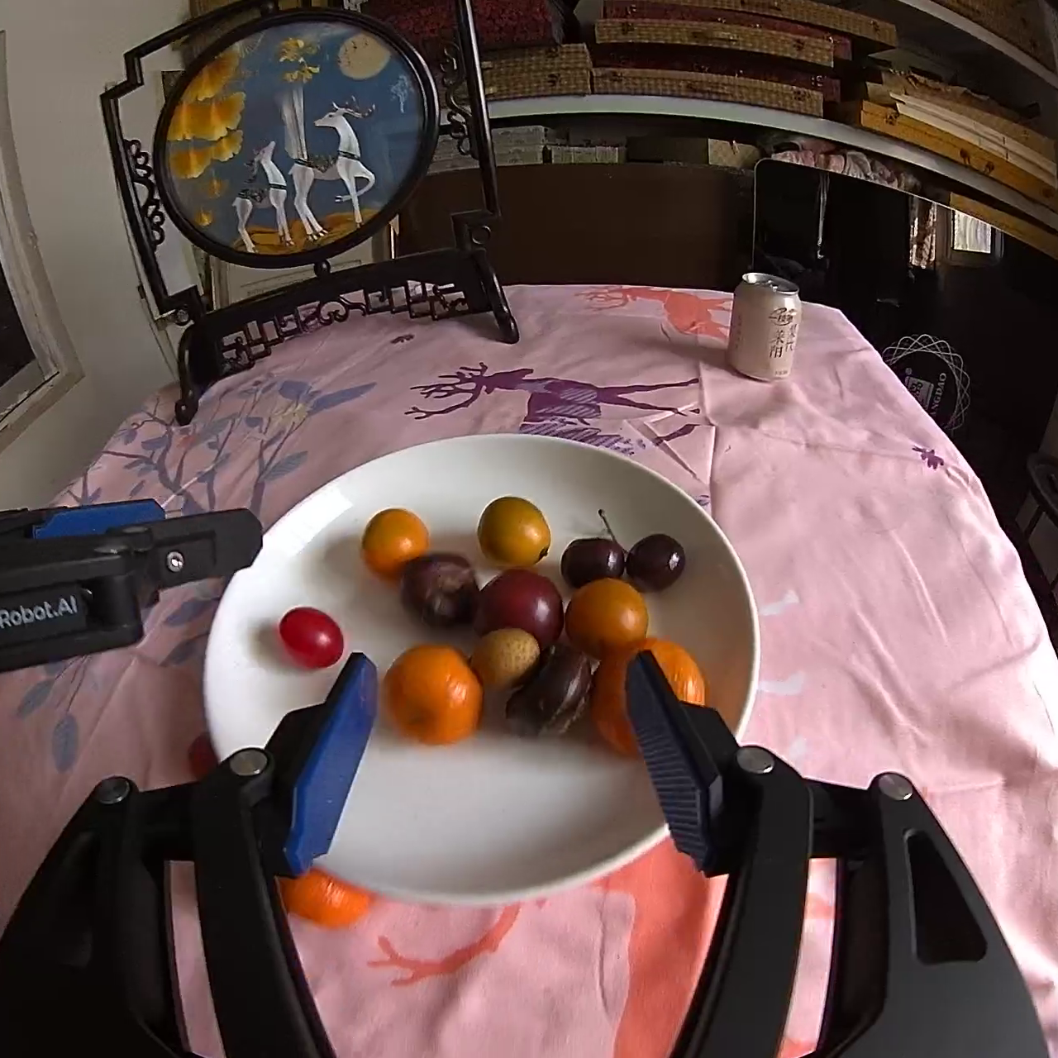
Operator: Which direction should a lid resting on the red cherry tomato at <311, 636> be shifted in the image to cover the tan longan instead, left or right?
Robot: right
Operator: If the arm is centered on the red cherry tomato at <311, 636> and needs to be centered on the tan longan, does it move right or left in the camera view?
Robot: right
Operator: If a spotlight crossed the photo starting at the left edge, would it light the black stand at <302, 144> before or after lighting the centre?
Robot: before
